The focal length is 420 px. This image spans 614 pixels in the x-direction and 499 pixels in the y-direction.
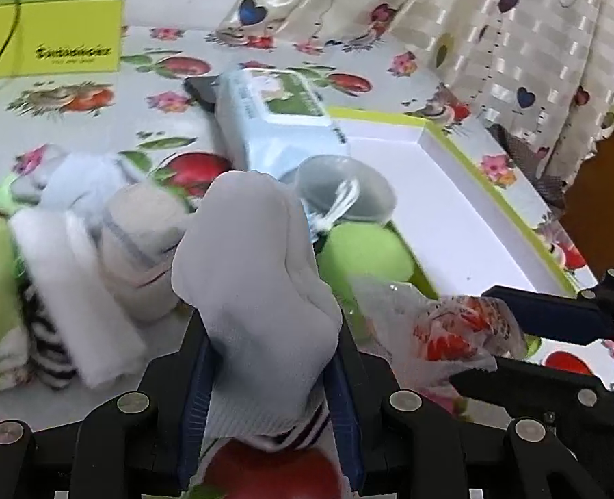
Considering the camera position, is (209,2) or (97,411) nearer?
(97,411)

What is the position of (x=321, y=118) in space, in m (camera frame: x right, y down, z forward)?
(0.013, -0.106, 0.331)

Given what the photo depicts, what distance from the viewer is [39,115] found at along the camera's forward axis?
13.50 inches

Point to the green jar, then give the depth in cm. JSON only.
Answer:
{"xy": [366, 252], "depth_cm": 23.0}

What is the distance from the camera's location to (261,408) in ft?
0.359

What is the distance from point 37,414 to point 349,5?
2.286 ft

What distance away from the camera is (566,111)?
0.832 metres

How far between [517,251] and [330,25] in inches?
19.94

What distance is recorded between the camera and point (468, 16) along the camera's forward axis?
64.6 cm

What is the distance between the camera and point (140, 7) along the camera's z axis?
21.70 inches

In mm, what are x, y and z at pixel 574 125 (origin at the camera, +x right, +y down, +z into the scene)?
(669, -285, 855)

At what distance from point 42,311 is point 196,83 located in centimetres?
34.3

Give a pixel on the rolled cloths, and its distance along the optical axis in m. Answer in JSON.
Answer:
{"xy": [48, 294], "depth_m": 0.176}

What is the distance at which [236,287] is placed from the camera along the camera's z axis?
0.100 m

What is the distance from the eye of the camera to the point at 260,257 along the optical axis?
102 millimetres

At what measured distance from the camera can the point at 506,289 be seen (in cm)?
16.0

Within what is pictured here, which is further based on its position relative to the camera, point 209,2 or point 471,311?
point 209,2

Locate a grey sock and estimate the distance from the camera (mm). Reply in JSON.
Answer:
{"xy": [260, 276], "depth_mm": 100}

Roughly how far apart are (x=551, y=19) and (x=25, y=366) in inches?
39.18
